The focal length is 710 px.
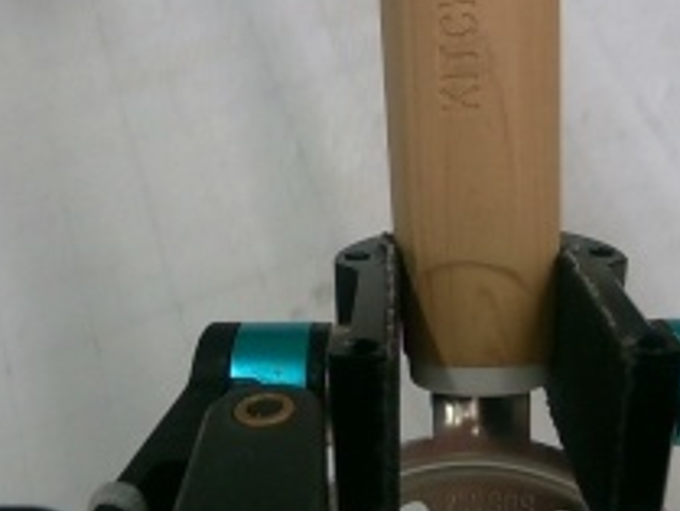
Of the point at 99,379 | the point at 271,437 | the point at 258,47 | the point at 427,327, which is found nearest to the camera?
the point at 271,437

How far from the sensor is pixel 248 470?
0.199 ft

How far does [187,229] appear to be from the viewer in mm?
207

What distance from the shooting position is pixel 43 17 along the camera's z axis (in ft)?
0.81

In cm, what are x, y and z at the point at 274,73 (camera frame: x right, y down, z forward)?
(-2.0, -5.8, 22.8)

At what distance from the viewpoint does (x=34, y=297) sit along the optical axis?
20.3 centimetres

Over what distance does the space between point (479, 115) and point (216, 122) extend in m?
0.15

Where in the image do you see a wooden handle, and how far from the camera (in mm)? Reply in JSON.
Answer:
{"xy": [470, 76], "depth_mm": 87}

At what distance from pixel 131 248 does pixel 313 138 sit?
62 mm

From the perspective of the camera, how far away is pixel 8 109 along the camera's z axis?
233mm

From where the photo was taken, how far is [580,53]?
221mm

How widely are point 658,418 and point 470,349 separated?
0.03 meters

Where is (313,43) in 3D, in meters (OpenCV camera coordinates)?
(-0.008, -0.068, 0.231)

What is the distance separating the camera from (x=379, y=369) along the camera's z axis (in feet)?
0.24

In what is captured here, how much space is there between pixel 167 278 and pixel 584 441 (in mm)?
142

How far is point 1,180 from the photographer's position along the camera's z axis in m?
0.22

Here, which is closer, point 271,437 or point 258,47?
point 271,437

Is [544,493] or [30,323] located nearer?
[544,493]
